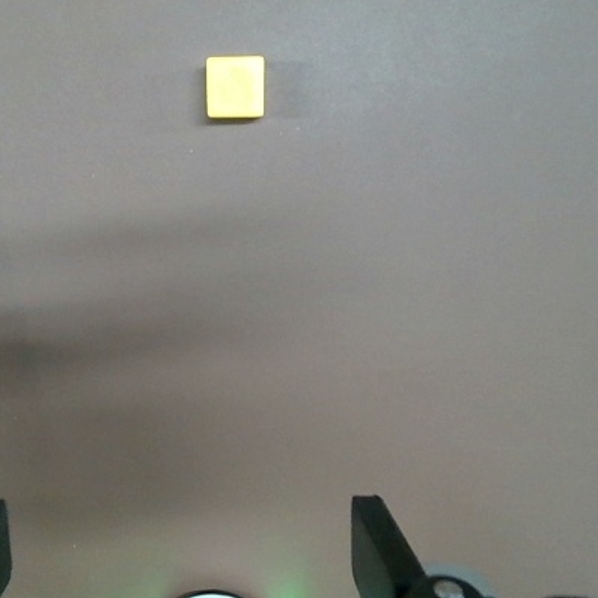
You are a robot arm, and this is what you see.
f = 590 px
How far to the side of the end effector does the bright yellow block near (234, 77) lie? Reply in plain English.
Answer: 2.7 cm to the right.
What is the projected distance from the fingertips to the bright yellow block near (234, 77) along the approach direction? Reply in plain English.
Answer: It's 36.9 cm.
